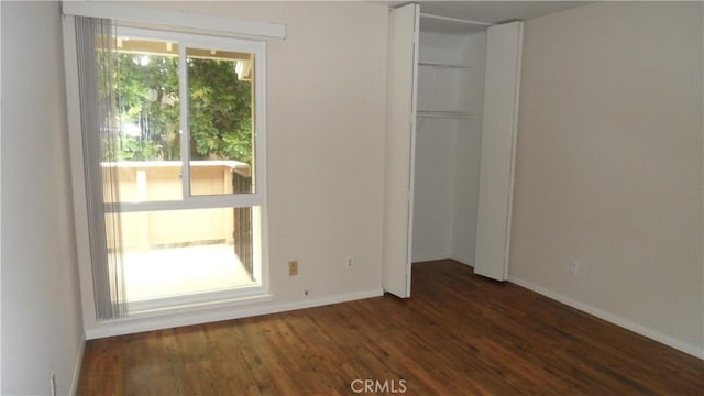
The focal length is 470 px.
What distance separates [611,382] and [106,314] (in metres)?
3.33

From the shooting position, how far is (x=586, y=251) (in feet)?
12.8

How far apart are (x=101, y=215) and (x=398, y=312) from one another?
2.35 m

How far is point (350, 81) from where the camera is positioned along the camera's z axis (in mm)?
3904

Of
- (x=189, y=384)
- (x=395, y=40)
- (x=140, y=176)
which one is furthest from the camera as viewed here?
(x=395, y=40)

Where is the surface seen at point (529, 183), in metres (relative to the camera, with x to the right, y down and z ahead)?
(1.68, -0.14, 4.40)

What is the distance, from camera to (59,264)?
7.76 ft

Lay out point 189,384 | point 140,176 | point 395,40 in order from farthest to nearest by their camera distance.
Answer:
point 395,40 > point 140,176 > point 189,384

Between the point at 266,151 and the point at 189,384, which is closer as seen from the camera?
the point at 189,384

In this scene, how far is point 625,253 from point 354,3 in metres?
2.92

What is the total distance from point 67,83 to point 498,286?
12.9ft

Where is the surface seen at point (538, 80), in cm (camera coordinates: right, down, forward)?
(170, -107, 425)

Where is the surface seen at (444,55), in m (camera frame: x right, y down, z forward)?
(1.04, -1.60, 5.23)

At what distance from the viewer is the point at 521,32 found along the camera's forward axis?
432 cm

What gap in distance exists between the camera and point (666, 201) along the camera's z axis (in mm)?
3314

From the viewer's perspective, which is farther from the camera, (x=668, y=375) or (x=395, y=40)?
(x=395, y=40)

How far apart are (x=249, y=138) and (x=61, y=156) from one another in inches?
53.8

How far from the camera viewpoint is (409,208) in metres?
4.02

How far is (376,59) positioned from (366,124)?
560 mm

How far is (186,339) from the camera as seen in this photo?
3301 mm

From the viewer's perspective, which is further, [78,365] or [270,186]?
[270,186]

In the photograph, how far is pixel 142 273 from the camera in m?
3.82

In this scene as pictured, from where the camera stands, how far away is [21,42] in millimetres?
1741
